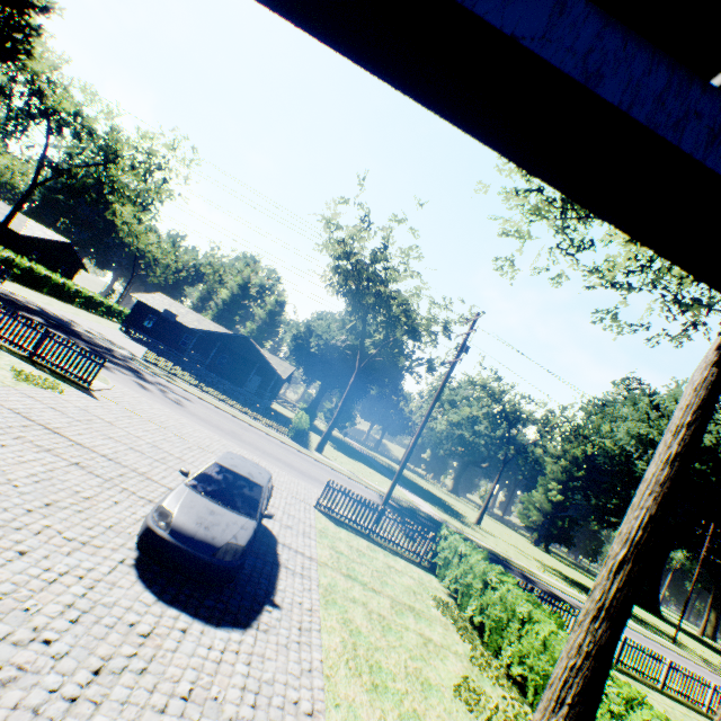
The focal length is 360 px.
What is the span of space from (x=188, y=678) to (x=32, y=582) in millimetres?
2377

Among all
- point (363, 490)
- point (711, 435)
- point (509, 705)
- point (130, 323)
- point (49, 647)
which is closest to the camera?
point (49, 647)

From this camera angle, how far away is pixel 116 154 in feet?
121

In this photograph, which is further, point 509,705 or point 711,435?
point 711,435

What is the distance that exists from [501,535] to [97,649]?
55.2 metres

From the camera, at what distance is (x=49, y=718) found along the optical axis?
3.40 meters

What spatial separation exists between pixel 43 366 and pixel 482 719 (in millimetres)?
17409

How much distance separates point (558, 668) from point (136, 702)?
6.28 m

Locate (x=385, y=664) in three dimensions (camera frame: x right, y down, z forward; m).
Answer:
(0.49, 5.92, 7.03)

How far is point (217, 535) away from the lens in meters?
6.37

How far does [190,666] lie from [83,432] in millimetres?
7882

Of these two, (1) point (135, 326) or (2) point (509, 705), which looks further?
(1) point (135, 326)

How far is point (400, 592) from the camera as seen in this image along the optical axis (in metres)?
11.0

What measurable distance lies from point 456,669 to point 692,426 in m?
7.22

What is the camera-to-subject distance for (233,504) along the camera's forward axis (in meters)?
7.40

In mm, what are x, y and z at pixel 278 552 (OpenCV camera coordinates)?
(-2087, 4908, 9211)

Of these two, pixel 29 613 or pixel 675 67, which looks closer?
pixel 675 67

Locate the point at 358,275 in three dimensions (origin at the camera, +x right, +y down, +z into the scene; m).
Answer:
(-0.16, -7.99, 33.84)

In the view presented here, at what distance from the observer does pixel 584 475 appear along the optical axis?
218 feet

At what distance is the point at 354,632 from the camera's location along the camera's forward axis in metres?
7.51

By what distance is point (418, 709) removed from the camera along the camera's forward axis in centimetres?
627

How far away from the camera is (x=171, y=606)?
5543mm

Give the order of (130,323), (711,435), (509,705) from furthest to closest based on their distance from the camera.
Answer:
(711,435) > (130,323) > (509,705)
